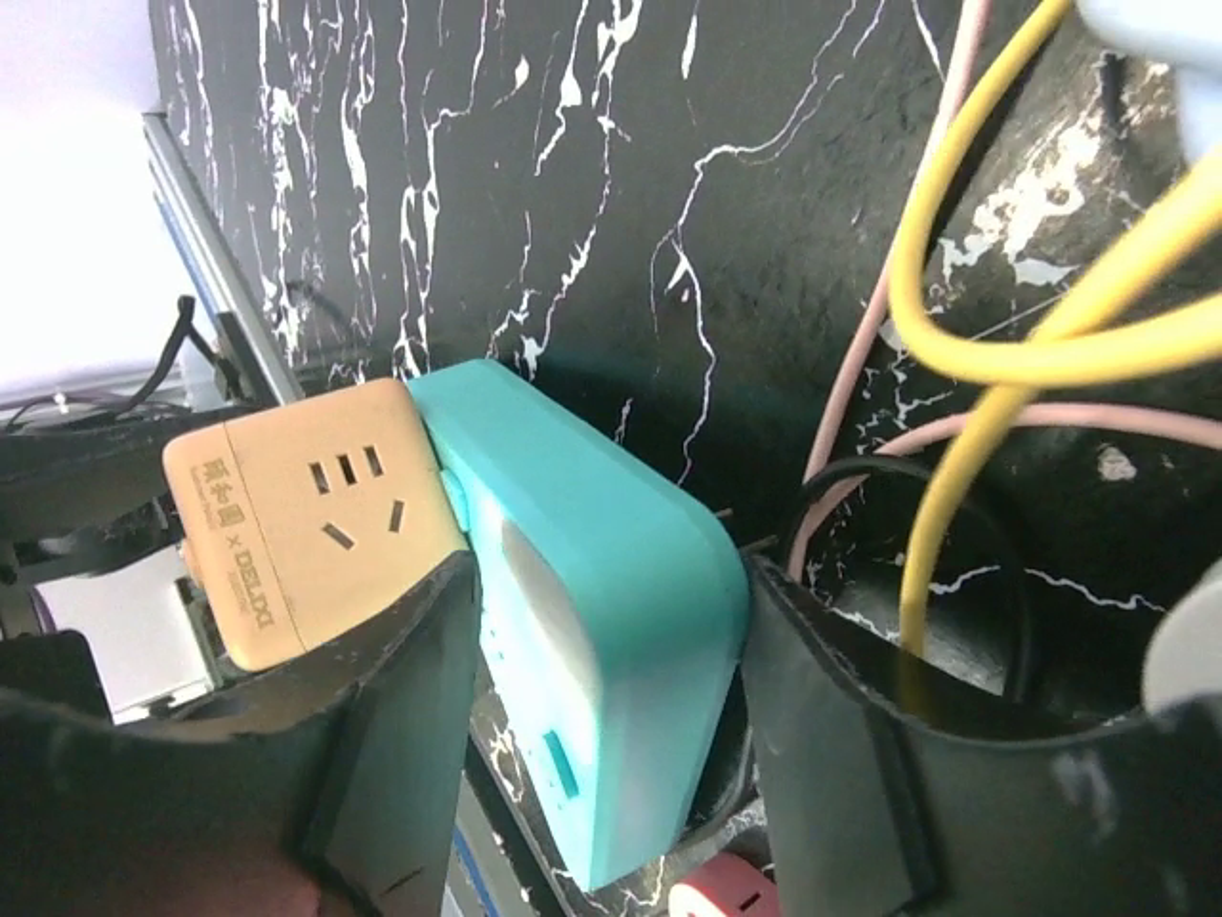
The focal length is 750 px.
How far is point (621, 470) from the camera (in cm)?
14.6
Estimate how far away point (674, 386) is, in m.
0.17
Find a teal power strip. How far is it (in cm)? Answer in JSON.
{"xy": [613, 577], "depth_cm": 12.0}
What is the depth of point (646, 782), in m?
0.15
